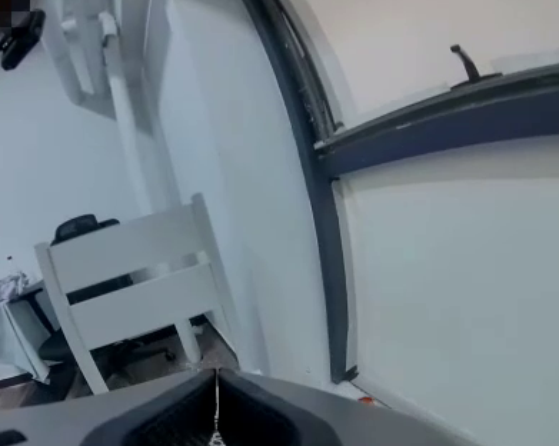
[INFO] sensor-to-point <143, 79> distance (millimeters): 1140
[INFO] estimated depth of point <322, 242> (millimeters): 669
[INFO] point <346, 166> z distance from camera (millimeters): 576
